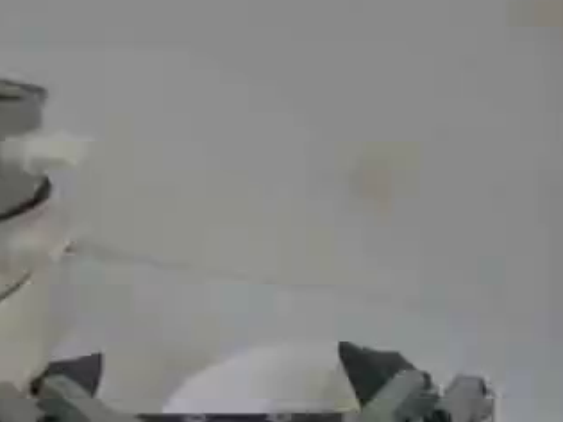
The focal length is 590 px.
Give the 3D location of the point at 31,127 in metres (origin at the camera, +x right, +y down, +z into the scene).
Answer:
(-0.164, -0.055, 0.364)

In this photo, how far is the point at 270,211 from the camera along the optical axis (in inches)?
26.98

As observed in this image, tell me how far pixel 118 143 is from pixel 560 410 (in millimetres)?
512

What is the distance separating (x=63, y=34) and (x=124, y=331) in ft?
1.217

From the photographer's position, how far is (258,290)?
2.045ft

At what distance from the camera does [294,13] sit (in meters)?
0.623

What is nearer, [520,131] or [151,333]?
[151,333]

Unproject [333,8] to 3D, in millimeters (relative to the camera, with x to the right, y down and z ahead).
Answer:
(51, -209, 618)

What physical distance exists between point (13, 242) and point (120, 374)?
0.157 m

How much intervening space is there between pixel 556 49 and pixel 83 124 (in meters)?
0.512

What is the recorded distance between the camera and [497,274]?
676 mm

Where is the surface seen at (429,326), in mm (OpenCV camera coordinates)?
(135, 108, 567)

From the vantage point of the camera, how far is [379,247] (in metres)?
0.683

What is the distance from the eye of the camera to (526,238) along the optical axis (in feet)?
2.176

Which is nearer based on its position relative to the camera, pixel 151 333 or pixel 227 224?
pixel 151 333

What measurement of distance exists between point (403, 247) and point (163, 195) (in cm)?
28.3

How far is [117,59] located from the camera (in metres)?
0.664

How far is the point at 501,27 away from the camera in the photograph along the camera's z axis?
60.8cm

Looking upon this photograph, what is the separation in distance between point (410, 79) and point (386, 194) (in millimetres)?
123

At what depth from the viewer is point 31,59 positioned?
68.0cm
